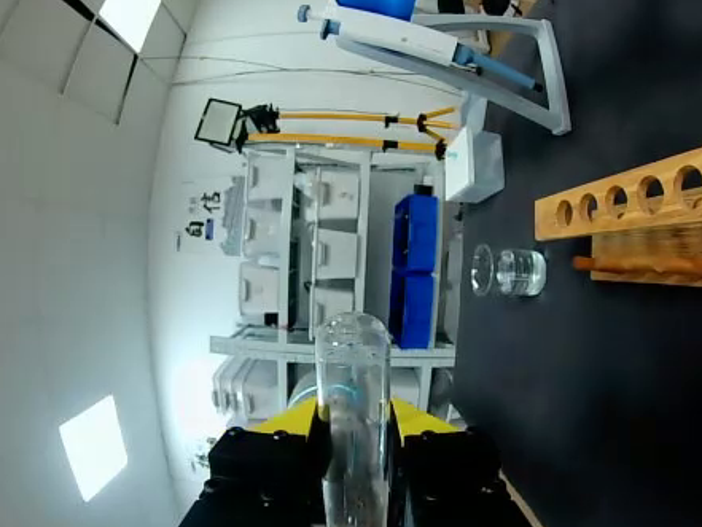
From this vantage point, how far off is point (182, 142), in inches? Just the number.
92.3
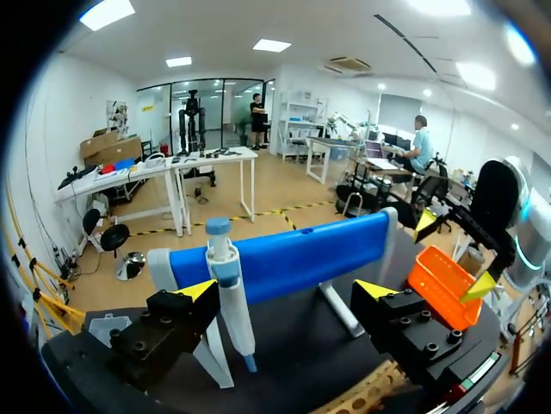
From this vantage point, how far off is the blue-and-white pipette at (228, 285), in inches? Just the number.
4.7
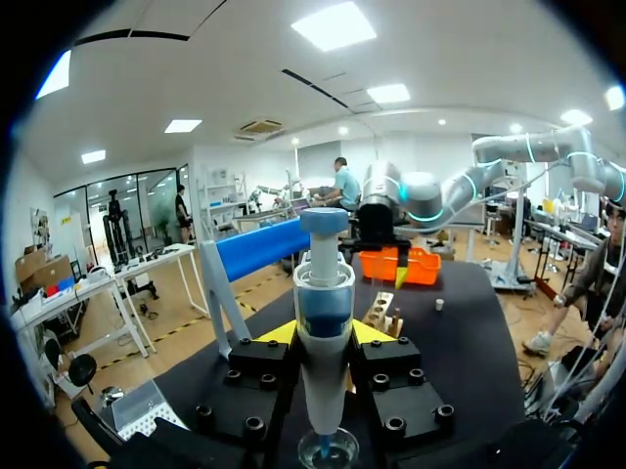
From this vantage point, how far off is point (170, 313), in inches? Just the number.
70.4
